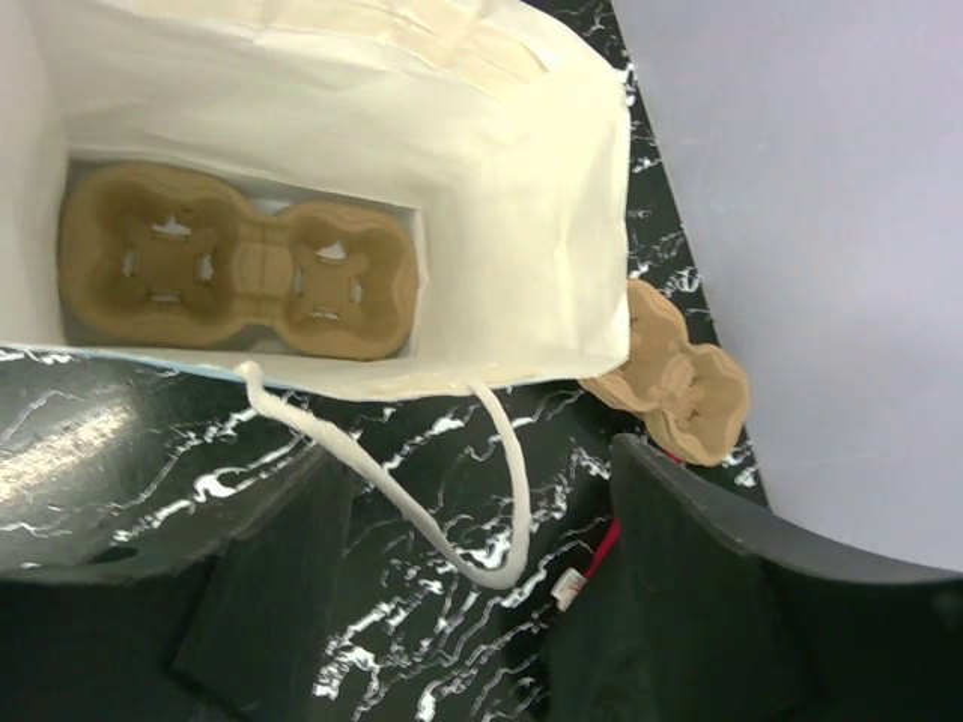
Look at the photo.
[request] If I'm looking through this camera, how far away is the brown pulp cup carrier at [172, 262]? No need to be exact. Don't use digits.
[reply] Thirty-nine centimetres.
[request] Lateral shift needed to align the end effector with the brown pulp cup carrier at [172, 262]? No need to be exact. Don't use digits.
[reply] Twenty-one centimetres to the left.
